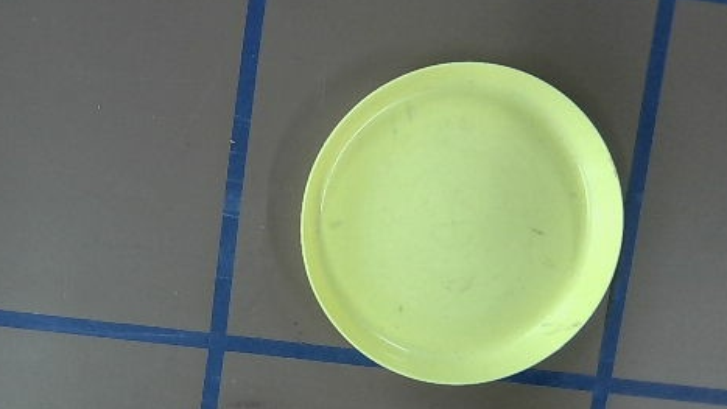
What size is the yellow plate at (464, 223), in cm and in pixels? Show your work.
Actual size ~ 18.7 cm
Edges: (462, 62), (462, 384)
Apparent size = 384 - 62 = 322 px
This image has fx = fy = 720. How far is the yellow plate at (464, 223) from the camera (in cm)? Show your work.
Distance = focal length * actual size / apparent size = 720 * 18.7 / 322 = 41.8 cm
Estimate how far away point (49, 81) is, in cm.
41.6
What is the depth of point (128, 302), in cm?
43.1
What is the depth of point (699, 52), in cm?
42.1
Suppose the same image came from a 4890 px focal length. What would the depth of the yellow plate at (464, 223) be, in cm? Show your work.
Distance = focal length * actual size / apparent size = 4890 * 18.7 / 322 = 284.0 cm
